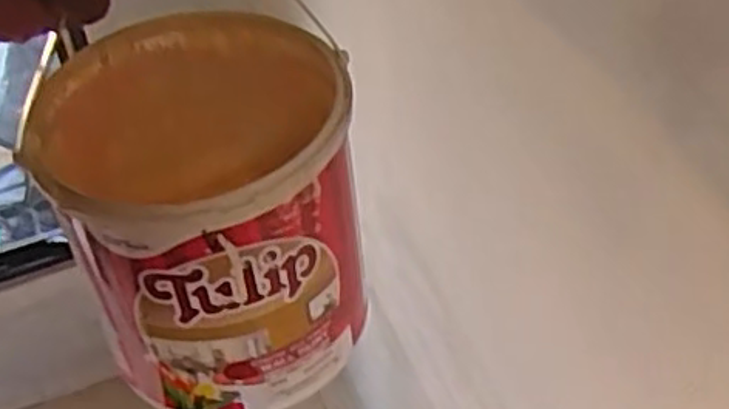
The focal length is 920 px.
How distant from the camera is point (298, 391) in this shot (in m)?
0.567

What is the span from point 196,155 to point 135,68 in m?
0.070

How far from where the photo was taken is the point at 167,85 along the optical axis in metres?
0.597

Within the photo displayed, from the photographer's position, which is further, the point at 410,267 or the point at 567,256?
the point at 410,267

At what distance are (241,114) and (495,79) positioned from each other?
3.039ft

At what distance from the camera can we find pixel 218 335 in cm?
51.3

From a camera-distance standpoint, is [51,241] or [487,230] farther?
[51,241]

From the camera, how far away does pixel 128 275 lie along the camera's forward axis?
1.594ft

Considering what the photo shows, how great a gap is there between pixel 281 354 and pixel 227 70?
18.3 cm

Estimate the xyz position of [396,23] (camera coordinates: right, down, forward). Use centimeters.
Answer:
(5.9, -33.6, 171.0)

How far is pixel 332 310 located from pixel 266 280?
69 mm

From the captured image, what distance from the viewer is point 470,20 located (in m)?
1.537

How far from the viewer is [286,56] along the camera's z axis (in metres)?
0.567

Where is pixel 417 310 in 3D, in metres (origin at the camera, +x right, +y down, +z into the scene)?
(0.097, 0.195, 1.683)

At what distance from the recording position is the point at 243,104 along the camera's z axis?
23.39 inches

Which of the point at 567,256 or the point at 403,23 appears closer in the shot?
the point at 567,256

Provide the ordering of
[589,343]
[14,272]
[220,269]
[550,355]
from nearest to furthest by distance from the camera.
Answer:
[220,269] < [589,343] < [550,355] < [14,272]

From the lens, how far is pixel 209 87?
593 mm

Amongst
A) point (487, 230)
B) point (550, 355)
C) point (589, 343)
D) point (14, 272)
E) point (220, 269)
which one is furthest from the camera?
point (14, 272)

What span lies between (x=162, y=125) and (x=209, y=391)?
0.182 m

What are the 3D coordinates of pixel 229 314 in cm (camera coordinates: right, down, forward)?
(-7.4, 6.0, 50.1)

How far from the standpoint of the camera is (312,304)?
53.4 centimetres

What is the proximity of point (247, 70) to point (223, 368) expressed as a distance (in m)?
0.186
